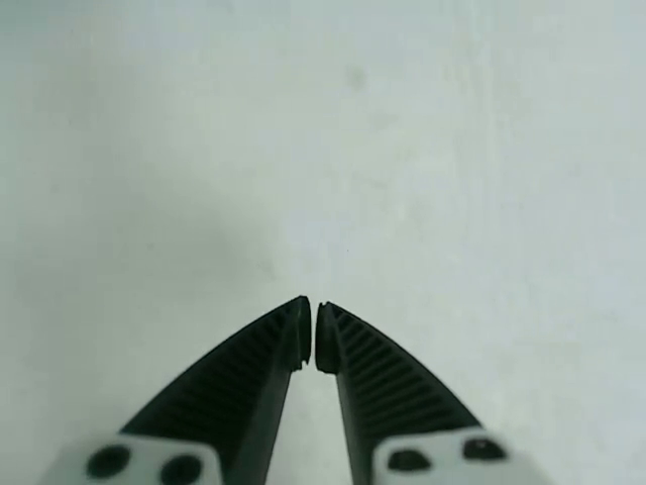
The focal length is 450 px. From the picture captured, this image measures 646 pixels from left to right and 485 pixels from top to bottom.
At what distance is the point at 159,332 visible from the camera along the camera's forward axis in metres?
0.21

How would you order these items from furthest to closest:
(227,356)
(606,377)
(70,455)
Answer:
(606,377) > (227,356) > (70,455)

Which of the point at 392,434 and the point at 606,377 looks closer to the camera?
the point at 392,434

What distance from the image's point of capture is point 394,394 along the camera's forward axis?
98 mm

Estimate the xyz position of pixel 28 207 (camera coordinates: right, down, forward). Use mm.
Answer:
(-145, -17, 218)

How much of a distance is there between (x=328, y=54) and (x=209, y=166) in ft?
0.24

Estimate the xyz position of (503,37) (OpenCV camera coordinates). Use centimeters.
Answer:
(7.4, -8.9, 19.8)

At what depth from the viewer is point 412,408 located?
93 millimetres

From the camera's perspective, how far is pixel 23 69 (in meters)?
0.22

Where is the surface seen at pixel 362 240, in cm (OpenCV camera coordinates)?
(1.3, -0.1, 20.4)

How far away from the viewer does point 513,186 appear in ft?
0.65

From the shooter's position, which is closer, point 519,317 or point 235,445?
point 235,445

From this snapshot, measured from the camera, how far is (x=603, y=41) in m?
0.20

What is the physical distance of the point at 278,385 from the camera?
112 millimetres

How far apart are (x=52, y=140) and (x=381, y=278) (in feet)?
0.55

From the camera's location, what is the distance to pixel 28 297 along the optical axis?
0.713ft

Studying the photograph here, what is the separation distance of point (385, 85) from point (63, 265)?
0.17 meters

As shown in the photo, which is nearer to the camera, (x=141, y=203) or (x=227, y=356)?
(x=227, y=356)

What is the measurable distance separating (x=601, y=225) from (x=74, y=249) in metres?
0.24

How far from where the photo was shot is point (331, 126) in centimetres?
20.5

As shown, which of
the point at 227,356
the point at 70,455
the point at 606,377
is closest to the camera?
the point at 70,455

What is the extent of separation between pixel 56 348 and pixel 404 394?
7.46 inches

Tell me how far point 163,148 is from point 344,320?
134mm
